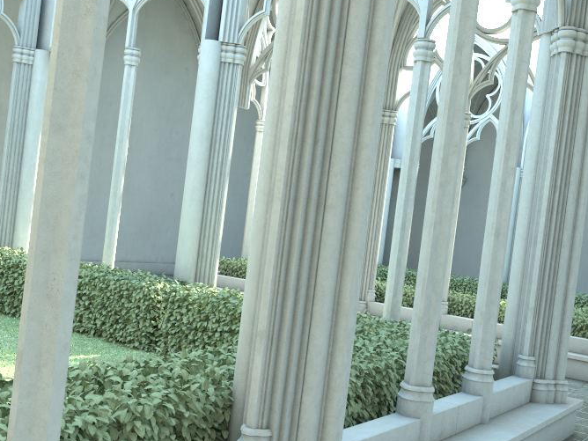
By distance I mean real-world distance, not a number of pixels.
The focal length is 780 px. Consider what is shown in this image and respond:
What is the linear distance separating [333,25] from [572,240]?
15.9ft

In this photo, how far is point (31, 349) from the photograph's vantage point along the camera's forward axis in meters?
2.65

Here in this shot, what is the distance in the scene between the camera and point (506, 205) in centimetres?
652

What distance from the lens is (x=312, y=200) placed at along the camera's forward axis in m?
3.87

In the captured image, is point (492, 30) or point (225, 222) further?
point (225, 222)

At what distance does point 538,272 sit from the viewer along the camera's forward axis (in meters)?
7.68

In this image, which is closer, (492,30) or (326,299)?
(326,299)

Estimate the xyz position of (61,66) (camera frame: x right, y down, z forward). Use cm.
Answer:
(-78, -52, 265)

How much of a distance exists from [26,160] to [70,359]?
5.00m

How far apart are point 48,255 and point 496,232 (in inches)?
181

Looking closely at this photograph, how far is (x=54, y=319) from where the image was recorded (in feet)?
8.73

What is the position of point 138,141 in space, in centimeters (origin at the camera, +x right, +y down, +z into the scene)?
(-405, -206, 2045)

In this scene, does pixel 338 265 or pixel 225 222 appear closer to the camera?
pixel 338 265

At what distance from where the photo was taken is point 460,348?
7.10 metres

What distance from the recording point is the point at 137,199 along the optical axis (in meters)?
20.6

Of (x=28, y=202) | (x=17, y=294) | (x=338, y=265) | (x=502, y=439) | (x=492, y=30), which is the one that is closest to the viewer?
(x=338, y=265)

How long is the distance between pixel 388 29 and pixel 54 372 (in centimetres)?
235

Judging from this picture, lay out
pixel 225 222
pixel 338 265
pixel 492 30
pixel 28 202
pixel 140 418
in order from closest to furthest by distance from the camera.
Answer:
pixel 140 418, pixel 338 265, pixel 28 202, pixel 492 30, pixel 225 222

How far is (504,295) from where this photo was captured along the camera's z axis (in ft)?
66.5

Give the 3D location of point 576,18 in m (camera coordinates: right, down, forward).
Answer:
(2.80, -2.00, 7.77)

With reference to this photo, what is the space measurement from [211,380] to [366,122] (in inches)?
68.5

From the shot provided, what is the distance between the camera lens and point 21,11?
12.4m

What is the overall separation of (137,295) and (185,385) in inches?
218
